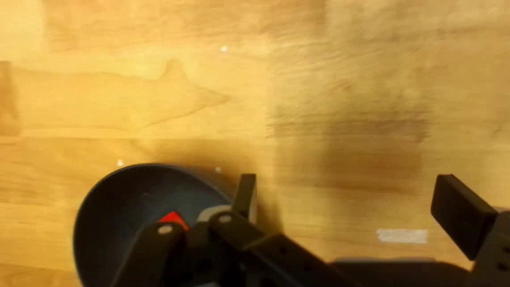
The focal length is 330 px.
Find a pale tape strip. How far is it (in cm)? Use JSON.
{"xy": [402, 236], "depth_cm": 27.4}
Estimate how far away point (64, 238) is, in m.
0.358
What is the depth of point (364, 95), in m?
0.258
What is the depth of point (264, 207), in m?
0.296
